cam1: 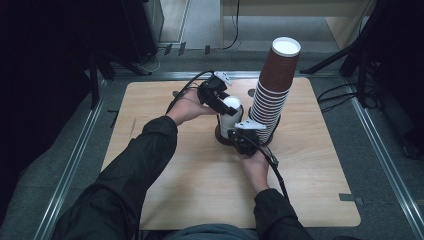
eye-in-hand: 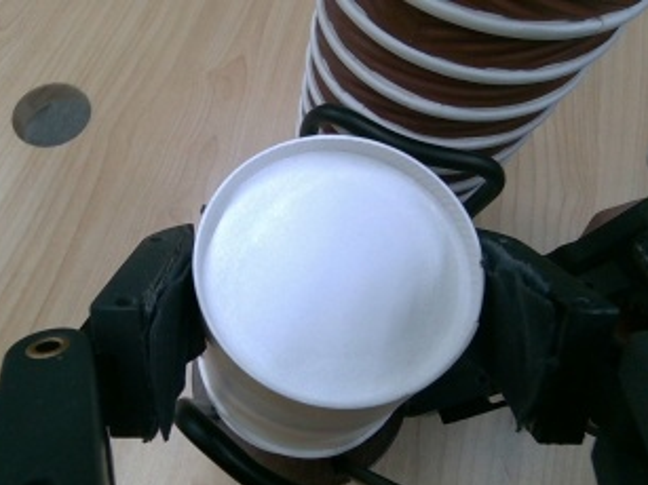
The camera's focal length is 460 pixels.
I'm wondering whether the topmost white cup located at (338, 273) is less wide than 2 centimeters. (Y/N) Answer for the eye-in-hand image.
N.
